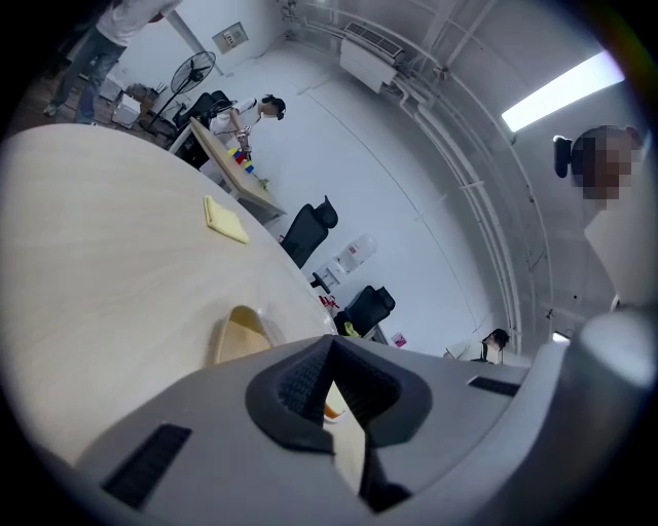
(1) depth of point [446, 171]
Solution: 1.79m.
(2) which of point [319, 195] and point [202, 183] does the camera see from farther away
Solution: Point [319, 195].
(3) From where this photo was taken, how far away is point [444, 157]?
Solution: 1.44m.
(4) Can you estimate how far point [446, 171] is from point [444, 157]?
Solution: 0.48m.
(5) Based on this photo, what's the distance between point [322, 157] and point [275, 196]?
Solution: 0.80m.
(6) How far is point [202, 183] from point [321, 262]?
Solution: 1.59m.
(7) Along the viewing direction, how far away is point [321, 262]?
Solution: 1.95m.
